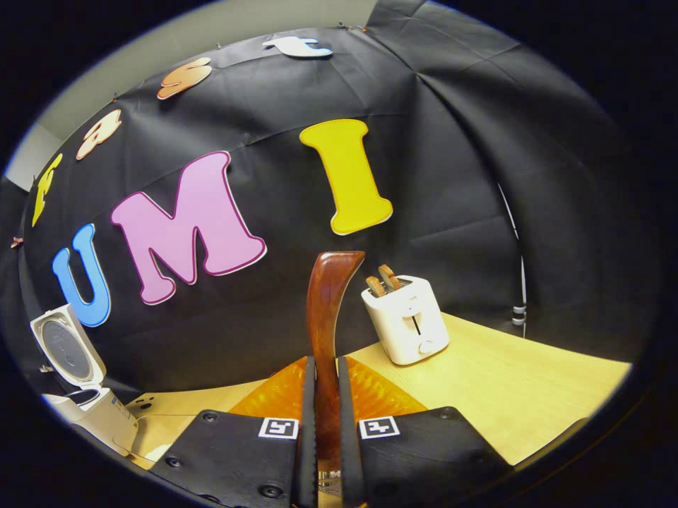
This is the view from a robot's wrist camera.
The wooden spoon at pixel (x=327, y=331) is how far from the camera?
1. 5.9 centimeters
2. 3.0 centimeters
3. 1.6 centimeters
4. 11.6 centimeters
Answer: 4.
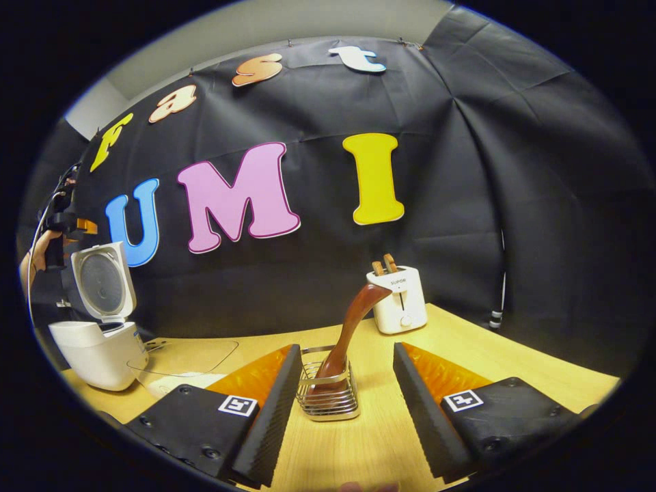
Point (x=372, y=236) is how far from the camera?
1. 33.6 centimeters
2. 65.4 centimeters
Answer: 2.
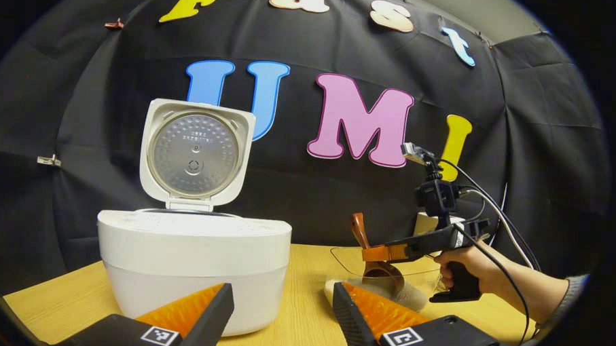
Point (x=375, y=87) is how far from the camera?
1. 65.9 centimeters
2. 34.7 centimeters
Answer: 1.
